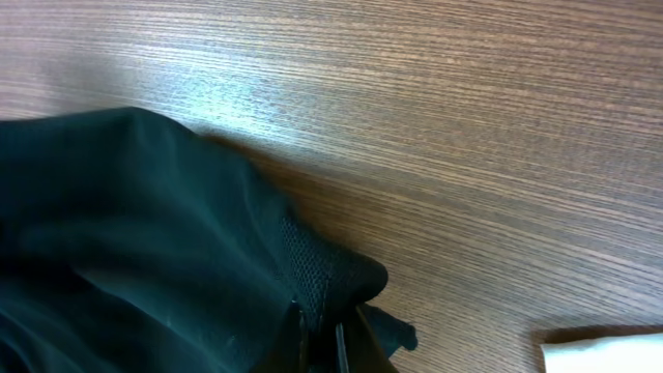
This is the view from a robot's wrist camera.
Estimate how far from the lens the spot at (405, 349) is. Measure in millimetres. About 192 millimetres
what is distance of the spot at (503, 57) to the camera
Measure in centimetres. About 17.3 centimetres
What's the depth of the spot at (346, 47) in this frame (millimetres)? About 201 millimetres
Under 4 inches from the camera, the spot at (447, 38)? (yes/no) No
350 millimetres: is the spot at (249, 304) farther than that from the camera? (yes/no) No
